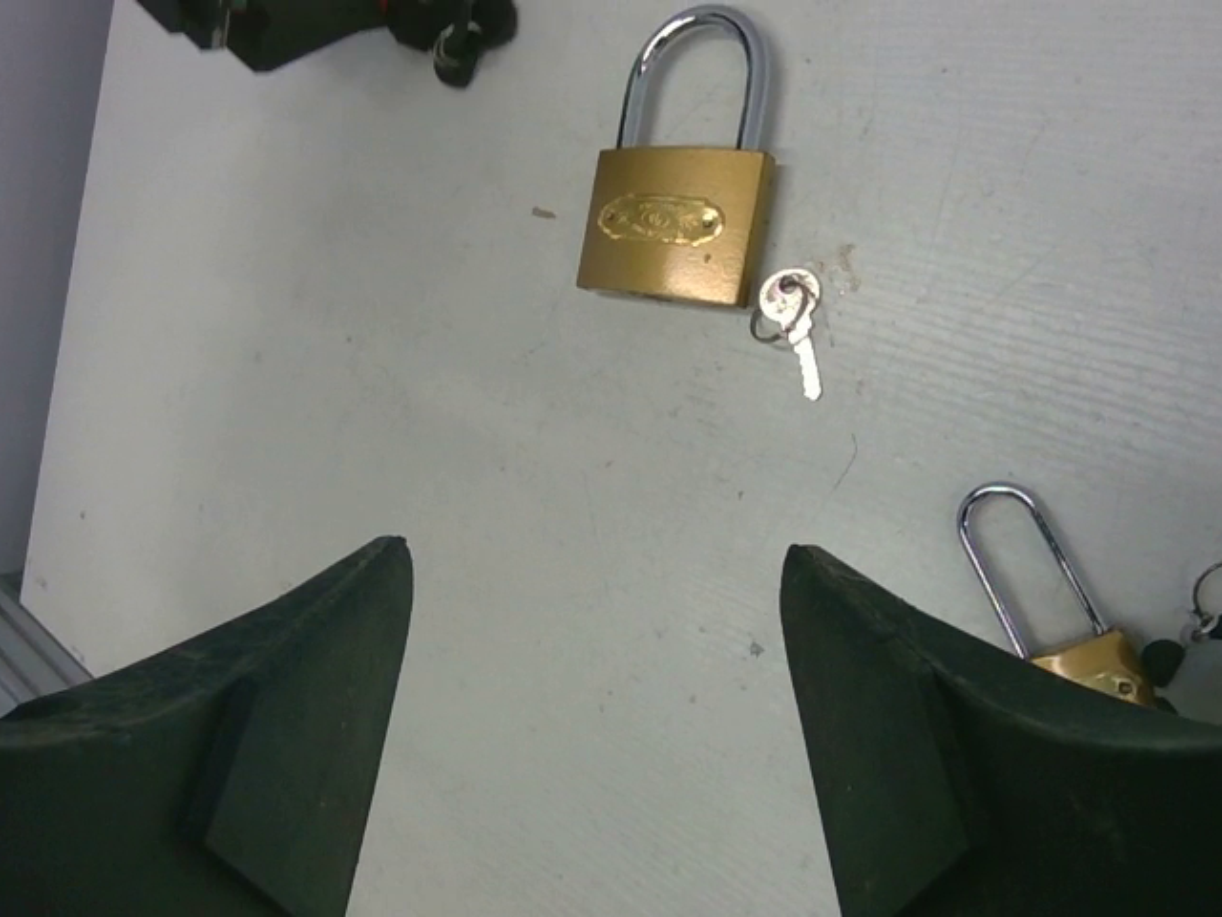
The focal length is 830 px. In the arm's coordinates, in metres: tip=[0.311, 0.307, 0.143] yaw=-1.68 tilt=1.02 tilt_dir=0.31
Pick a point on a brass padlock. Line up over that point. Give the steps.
Brass padlock: at (680, 195)
Where the gripper would land: (841, 522)
Offset right in the picture ≈ -0.048 m
Offset up in the picture ≈ 0.108 m
Picture right, in the arm's axes = (cos(yaw), sin(yaw)) = (cos(-1.68), sin(-1.68)) = (-0.109, -0.994)
Picture up, in the arm's axes = (-sin(yaw), cos(yaw)) = (0.994, -0.109)
Move = offset right × picture right + offset up × picture up = -0.048 × (-0.109, -0.994) + 0.108 × (0.994, -0.109) = (0.113, 0.036) m
New position = tip + move = (0.311, 0.307) + (0.113, 0.036) = (0.424, 0.343) m
Length of the move = √(0.113² + 0.036²) = 0.119 m
Lined up before moving (within 0.02 m)? 0.119 ≥ 0.02, so no
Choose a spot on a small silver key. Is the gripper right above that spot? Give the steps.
Small silver key: at (787, 297)
Where the gripper would land: (841, 522)
Offset right in the picture ≈ -0.016 m
Offset up in the picture ≈ 0.074 m
Picture right, in the arm's axes = (cos(yaw), sin(yaw)) = (cos(-1.68), sin(-1.68)) = (-0.109, -0.994)
Picture up, in the arm's axes = (-sin(yaw), cos(yaw)) = (0.994, -0.109)
Move = offset right × picture right + offset up × picture up = -0.016 × (-0.109, -0.994) + 0.074 × (0.994, -0.109) = (0.075, 0.008) m
New position = tip + move = (0.311, 0.307) + (0.075, 0.008) = (0.386, 0.315) m
Length of the move = √(0.075² + 0.008²) = 0.075 m
Lined up (within 0.02 m)? 0.075 ≥ 0.02, so no
